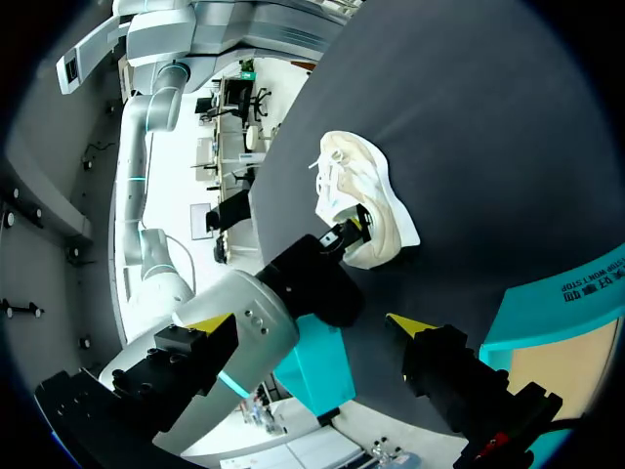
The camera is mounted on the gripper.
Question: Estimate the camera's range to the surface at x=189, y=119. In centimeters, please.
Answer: Depth: 340.6cm.

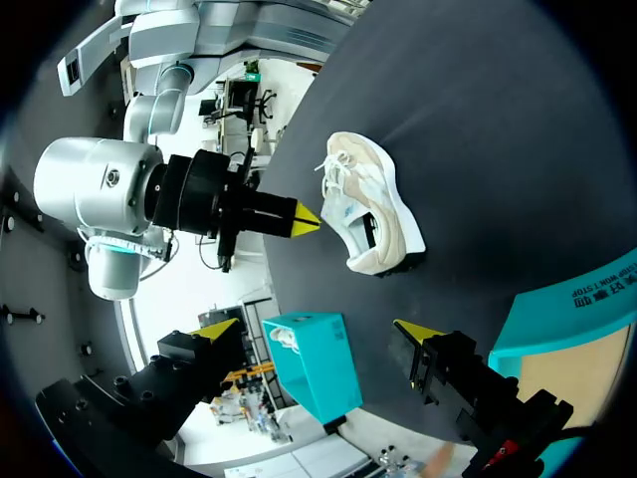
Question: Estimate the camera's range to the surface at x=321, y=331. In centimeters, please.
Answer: Depth: 49.2cm.

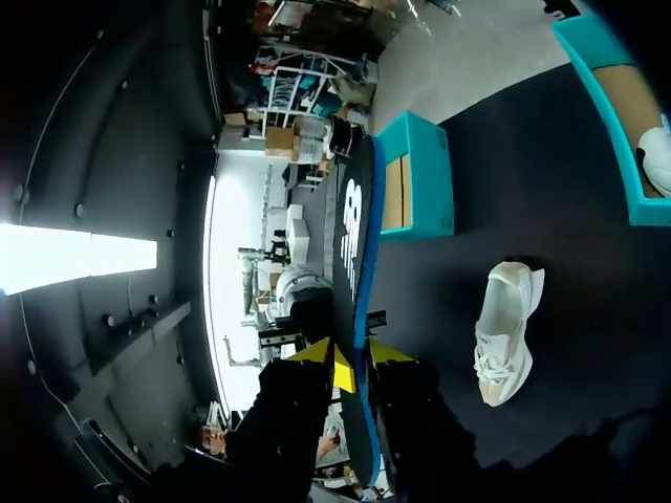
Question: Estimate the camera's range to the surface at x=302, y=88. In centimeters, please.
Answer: Depth: 265.4cm.

